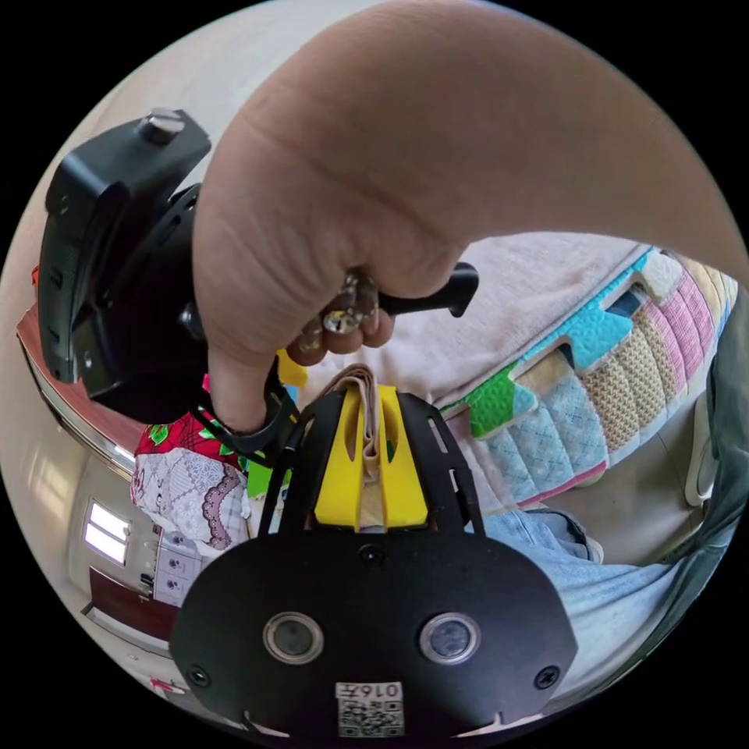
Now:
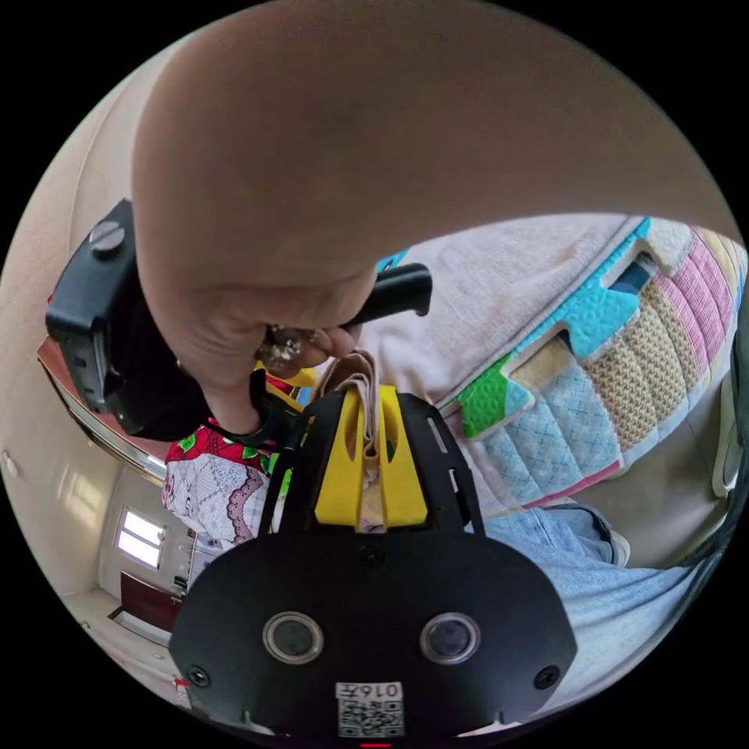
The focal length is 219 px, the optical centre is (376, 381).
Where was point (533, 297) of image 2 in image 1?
[538, 313]
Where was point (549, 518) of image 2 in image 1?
[530, 519]
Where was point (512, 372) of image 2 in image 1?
[517, 378]
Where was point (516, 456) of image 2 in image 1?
[517, 456]
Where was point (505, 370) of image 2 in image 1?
[511, 376]
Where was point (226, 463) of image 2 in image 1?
[202, 459]
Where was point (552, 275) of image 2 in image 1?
[557, 295]
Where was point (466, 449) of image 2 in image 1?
[469, 449]
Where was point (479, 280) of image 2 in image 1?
[486, 291]
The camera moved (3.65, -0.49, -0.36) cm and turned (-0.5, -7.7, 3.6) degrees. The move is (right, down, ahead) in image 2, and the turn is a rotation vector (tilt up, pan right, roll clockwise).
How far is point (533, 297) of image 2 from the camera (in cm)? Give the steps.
Match in image 1: (538, 313)
Lens distortion: too large to triangulate
Depth ≈ 14.5 cm
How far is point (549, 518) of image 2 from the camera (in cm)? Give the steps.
Match in image 1: (530, 519)
Lens distortion: too large to triangulate
Depth ≈ 19.4 cm
